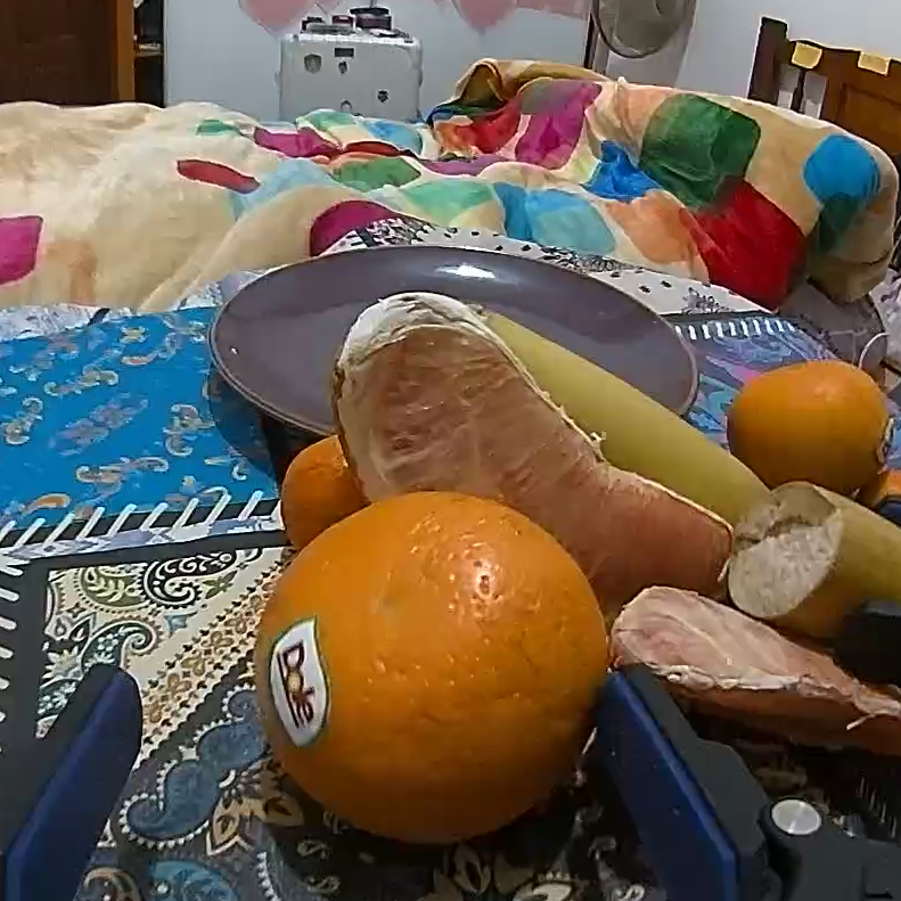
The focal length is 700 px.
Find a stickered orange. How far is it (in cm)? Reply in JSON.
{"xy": [435, 646], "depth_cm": 10.5}
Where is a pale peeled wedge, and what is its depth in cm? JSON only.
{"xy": [435, 404], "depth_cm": 15.1}
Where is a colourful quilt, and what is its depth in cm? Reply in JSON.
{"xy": [17, 203], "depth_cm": 52.0}
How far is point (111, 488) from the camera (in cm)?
21.6
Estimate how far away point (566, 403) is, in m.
0.165
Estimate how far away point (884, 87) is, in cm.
100.6
